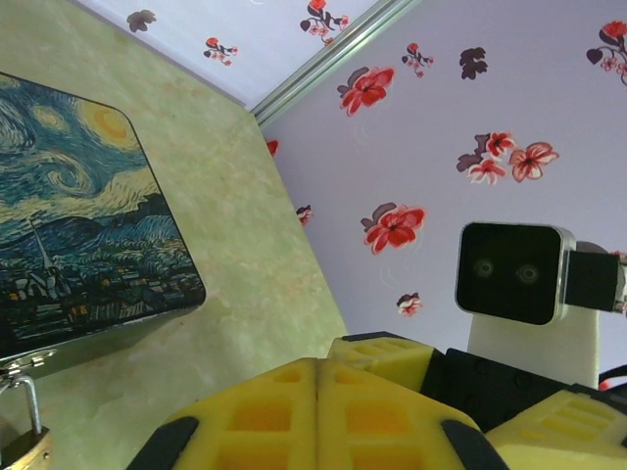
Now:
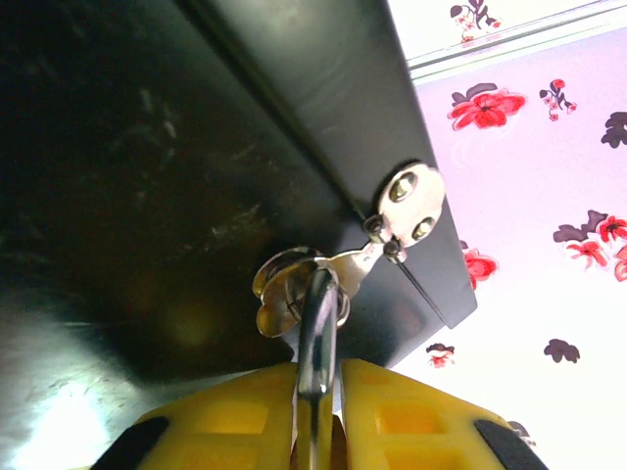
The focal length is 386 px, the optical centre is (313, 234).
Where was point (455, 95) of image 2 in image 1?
[339, 88]
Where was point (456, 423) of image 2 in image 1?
on the gripper
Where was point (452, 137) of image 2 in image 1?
[350, 122]
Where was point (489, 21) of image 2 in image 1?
[337, 21]
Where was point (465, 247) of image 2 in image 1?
[394, 206]
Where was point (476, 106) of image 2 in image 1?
[359, 90]
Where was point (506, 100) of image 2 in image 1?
[379, 76]
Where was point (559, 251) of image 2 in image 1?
[466, 177]
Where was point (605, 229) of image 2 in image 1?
[493, 145]
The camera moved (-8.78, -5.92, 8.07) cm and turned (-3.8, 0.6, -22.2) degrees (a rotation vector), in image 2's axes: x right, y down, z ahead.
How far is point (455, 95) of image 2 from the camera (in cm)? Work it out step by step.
Same point in image 1: (339, 88)
Lens distortion: small
With the camera's turn undone = (339, 88) rotated by (3.8, -0.6, 22.2) degrees = (395, 79)
Parallax in x = 395 − 455 = -60 px
Pixels from centre = 395 − 313 = 82 px
Depth = (focal length × move right − pixels from centre × move ahead) / parallax = (386 × (-8.78) − 82 × 8.07) / (-60) = (-3389.08 − 661.74) / (-60) = -4050.82 / (-60) = 67.5 cm
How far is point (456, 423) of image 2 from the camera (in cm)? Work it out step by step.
Same point in image 1: it moves with the camera, so can't triangulate
Depth ≈ 6.2 cm
